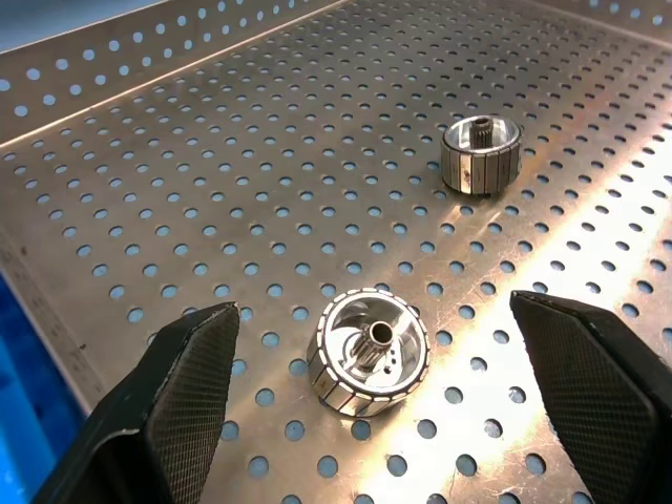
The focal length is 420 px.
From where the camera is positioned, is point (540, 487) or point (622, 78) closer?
point (540, 487)

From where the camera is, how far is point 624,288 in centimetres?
17.0

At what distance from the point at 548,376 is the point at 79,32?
0.285 m

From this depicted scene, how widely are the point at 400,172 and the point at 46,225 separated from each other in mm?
171

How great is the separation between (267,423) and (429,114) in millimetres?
192

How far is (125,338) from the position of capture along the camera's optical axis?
0.153 metres

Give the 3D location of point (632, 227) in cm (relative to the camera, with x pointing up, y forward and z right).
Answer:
(1.5, 19.2, 14.1)

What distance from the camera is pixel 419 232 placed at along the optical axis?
187 millimetres

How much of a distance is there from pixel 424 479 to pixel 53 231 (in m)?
0.187

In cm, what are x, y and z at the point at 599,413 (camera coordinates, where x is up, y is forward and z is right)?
(-2.6, 6.9, 4.5)

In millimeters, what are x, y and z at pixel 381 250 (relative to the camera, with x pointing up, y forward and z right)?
(4, 183, 21)

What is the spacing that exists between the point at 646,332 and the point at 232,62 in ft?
0.910

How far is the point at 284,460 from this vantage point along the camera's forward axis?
0.130 m

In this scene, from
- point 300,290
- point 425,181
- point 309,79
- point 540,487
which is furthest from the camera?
point 309,79

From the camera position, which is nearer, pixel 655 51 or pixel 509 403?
pixel 509 403

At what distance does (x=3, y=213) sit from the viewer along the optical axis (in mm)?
192

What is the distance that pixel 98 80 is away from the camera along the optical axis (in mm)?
249

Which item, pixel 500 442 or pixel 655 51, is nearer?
pixel 500 442

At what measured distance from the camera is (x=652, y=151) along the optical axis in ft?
0.734

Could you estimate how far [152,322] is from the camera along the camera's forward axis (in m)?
0.158

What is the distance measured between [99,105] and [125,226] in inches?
4.30

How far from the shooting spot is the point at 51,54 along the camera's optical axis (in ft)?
0.745

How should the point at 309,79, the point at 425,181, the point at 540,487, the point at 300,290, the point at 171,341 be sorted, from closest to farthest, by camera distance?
1. the point at 171,341
2. the point at 540,487
3. the point at 300,290
4. the point at 425,181
5. the point at 309,79
